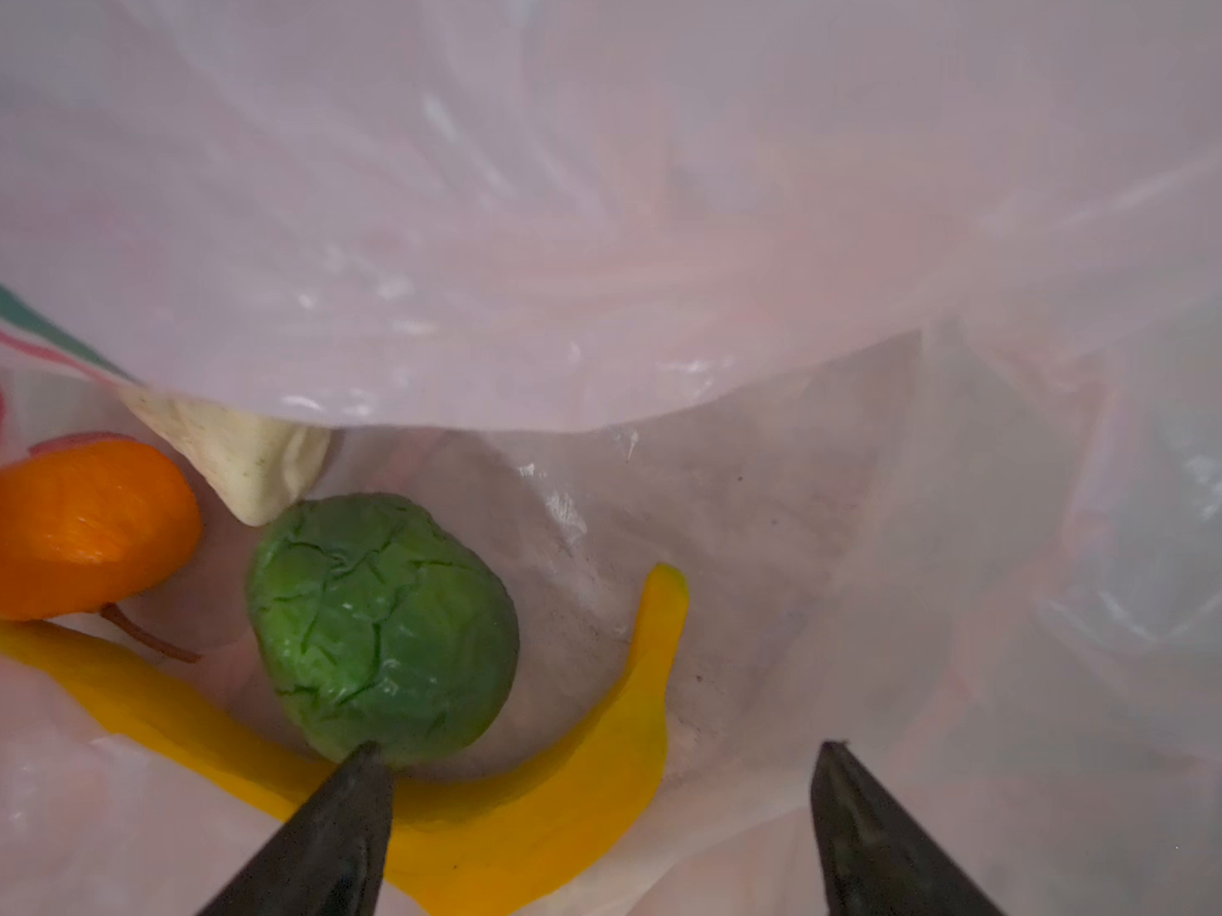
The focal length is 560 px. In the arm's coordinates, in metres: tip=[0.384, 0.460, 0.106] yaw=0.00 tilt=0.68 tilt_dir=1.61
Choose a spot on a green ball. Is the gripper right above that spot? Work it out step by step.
Green ball: at (385, 627)
Going straight down, the gripper lands at: (598, 698)
Gap right in the image ≈ -0.048 m
Gap up in the image ≈ 0.020 m
Image right, in the arm's axes = (cos(yaw), sin(yaw)) = (cos(0.00), sin(0.00)) = (1.000, 0.000)
Image up, in the arm's axes = (-sin(yaw), cos(yaw)) = (0.000, 1.000)
Move = gap right · image right + gap up · image up = -0.048 · (1.000, 0.000) + 0.020 · (0.000, 1.000) = (-0.048, 0.020) m
New position = tip + move = (0.384, 0.460) + (-0.048, 0.020) = (0.336, 0.480) m
Length of the move = √((-0.048)² + 0.020²) = 0.052 m
Lined up (within 0.02 m)? 0.052 ≥ 0.02, so no
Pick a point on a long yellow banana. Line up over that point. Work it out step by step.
Long yellow banana: at (577, 790)
Going straight down, the gripper lands at: (598, 698)
Gap right in the image ≈ -0.005 m
Gap up in the image ≈ -0.021 m
Image right, in the arm's axes = (cos(yaw), sin(yaw)) = (cos(0.00), sin(0.00)) = (1.000, 0.000)
Image up, in the arm's axes = (-sin(yaw), cos(yaw)) = (0.000, 1.000)
Move = gap right · image right + gap up · image up = -0.005 · (1.000, 0.000) + (-0.021) · (0.000, 1.000) = (-0.005, -0.021) m
New position = tip + move = (0.384, 0.460) + (-0.005, -0.021) = (0.379, 0.439) m
Length of the move = √((-0.005)² + (-0.021)²) = 0.022 m
Lined up to begin with (within 0.02 m)? 0.022 ≥ 0.02, so no
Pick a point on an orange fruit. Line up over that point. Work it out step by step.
Orange fruit: at (66, 529)
Going straight down, the gripper lands at: (598, 698)
Gap right in the image ≈ -0.142 m
Gap up in the image ≈ 0.044 m
Image right, in the arm's axes = (cos(yaw), sin(yaw)) = (cos(0.00), sin(0.00)) = (1.000, 0.000)
Image up, in the arm's axes = (-sin(yaw), cos(yaw)) = (0.000, 1.000)
Move = gap right · image right + gap up · image up = -0.142 · (1.000, 0.000) + 0.044 · (0.000, 1.000) = (-0.142, 0.044) m
New position = tip + move = (0.384, 0.460) + (-0.142, 0.044) = (0.242, 0.504) m
Length of the move = √((-0.142)² + 0.044²) = 0.149 m
Lined up to begin with (within 0.02 m)? 0.149 ≥ 0.02, so no
